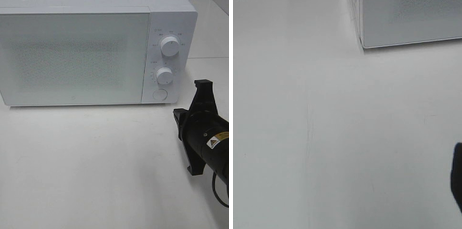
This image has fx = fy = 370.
### Is it the case that the white table at 293,85 is closer to the camera than point 312,162? Write 1 for yes and 0 for no.
0

### Looking at this photo, what's the depth of point 347,45?
46.5 centimetres.

### What's the camera depth reading for point 285,31?
49.0 centimetres.

### Find the depth of point 291,113.
39.5 centimetres.

### How far into the scene is point 406,85, counting from the camera?
41.5 centimetres.

